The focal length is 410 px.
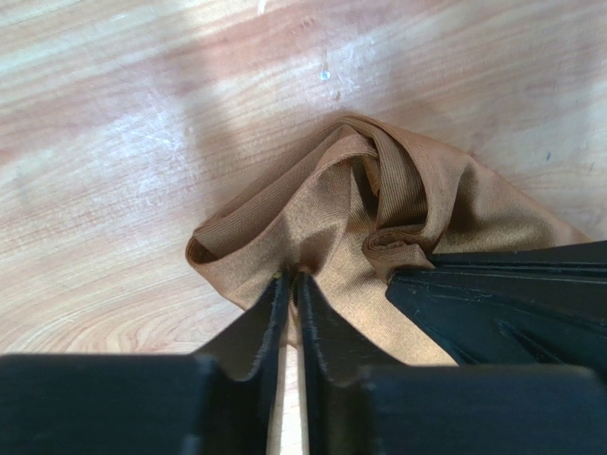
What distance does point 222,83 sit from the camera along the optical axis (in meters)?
0.128

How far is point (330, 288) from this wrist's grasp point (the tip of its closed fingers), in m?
0.017

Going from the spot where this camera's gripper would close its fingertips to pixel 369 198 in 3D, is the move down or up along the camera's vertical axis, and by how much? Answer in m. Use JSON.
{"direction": "up", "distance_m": 0.030}

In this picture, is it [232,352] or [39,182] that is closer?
[232,352]

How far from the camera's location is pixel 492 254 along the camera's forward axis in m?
0.120

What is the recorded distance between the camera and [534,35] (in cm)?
13.6

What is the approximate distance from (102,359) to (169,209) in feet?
0.375

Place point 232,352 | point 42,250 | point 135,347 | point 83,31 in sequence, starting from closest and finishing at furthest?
point 232,352 → point 83,31 → point 42,250 → point 135,347

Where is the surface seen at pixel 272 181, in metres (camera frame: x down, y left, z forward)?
(-0.016, 0.011, 0.142)

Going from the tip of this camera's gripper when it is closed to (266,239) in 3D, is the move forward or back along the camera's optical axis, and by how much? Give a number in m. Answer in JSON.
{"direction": "back", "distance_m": 0.019}

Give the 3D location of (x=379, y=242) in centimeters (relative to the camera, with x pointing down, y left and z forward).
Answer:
(0.5, -2.5, 13.6)

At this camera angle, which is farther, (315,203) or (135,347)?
(135,347)

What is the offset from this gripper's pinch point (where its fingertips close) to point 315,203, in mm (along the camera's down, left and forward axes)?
(-28, -8, -20)

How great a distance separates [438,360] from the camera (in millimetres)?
184

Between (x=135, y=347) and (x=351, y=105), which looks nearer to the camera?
(x=351, y=105)

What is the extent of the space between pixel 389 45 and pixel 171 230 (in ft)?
0.314

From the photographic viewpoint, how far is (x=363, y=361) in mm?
75

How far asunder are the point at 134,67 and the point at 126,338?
0.333ft

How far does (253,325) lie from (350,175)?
6.0cm

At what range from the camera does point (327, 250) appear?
140 mm

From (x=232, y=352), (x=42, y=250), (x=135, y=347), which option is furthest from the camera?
(x=135, y=347)

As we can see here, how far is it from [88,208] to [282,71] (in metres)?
0.079

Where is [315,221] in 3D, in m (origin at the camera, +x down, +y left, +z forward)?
(-0.002, -0.004, 0.132)

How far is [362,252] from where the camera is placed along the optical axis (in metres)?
0.151

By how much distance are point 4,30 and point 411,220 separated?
131 mm

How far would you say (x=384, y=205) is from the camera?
129 mm

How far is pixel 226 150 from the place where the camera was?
0.136 m
